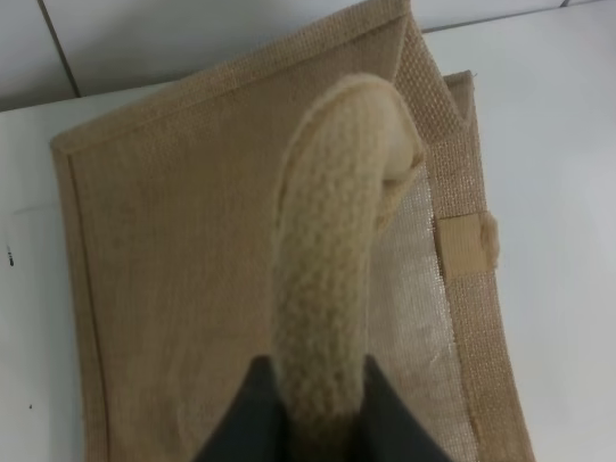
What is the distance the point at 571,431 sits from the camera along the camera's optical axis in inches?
18.87

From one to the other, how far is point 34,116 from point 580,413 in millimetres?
436

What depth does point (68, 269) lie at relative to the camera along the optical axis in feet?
1.509

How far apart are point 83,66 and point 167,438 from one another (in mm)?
260

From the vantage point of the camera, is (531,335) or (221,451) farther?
(531,335)

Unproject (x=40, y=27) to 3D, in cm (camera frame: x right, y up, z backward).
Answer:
(-16.5, 12.6, -42.9)

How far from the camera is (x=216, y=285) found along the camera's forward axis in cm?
39.8

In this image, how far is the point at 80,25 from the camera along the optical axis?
17.16 inches

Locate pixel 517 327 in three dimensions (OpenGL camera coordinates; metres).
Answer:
(0.147, -0.068, -0.491)

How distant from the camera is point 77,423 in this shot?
1.478ft

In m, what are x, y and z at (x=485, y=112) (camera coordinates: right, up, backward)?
(0.134, 0.090, -0.530)

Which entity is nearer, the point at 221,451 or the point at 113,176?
the point at 221,451

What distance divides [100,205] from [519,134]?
1.022 ft

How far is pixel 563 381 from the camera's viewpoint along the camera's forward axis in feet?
1.598

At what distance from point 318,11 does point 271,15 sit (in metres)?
0.034

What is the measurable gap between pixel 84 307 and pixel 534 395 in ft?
1.015

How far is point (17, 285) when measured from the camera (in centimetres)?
46.6

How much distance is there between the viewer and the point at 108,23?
0.441 m

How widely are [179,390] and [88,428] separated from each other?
78 mm

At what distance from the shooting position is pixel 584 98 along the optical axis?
1.795ft
